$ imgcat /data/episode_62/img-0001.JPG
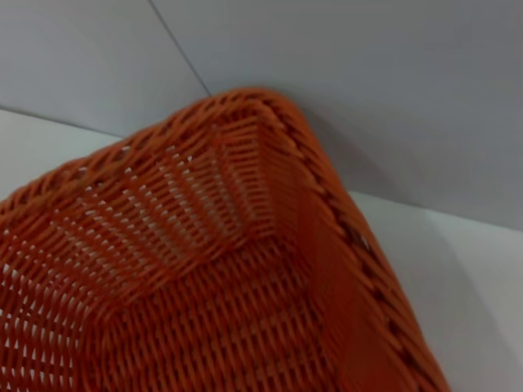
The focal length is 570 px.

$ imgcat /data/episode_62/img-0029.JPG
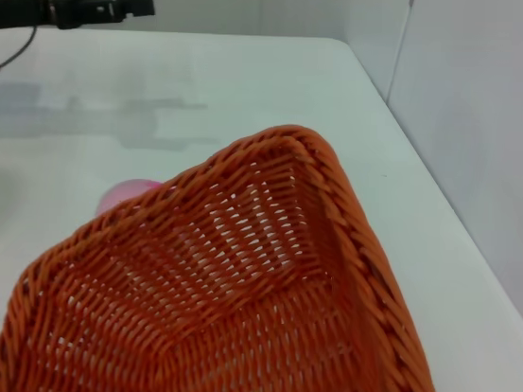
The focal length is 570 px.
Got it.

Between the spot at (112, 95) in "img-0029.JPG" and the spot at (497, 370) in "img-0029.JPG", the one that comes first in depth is the spot at (497, 370) in "img-0029.JPG".
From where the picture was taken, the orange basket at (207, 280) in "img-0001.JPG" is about 35.6 centimeters away.
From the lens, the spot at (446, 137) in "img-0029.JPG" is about 52.6 centimeters away.
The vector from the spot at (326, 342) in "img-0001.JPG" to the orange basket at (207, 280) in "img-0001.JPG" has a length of 9.0 centimeters.
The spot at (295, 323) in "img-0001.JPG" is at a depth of 31.9 centimeters.
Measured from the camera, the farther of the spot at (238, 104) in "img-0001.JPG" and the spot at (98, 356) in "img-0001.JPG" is the spot at (98, 356) in "img-0001.JPG".
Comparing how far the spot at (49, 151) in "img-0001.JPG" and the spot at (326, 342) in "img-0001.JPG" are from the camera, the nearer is the spot at (326, 342) in "img-0001.JPG".
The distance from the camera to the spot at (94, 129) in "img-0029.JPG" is 57.9 centimeters.
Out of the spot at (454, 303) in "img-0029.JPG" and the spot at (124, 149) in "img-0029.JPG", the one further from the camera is the spot at (124, 149) in "img-0029.JPG".
